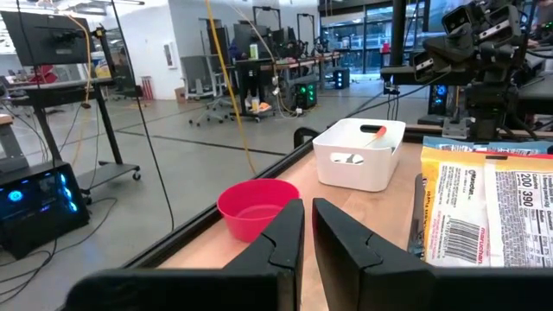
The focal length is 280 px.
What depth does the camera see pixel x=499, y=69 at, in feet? 1.8
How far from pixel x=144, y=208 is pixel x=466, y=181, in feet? 7.9
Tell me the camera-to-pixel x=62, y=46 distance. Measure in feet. 6.9
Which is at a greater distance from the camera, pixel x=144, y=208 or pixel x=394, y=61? pixel x=144, y=208
